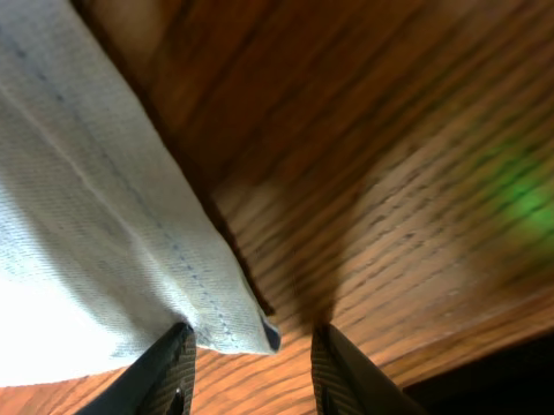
In terms of distance from the camera, does point (353, 311) exceed point (170, 242)? Return a boolean.
Answer: true
Estimate depth: point (257, 273).
Answer: Point (257, 273) sits about 8.0 centimeters away.
Please tell me the depth of point (308, 217) as seen from the camera.
Answer: Close to 7.0 centimeters.
Estimate depth: point (502, 228).
Answer: 7.5 centimeters, roughly.
Quick one: depth of point (286, 159)?
Answer: Its depth is about 6.1 centimeters.
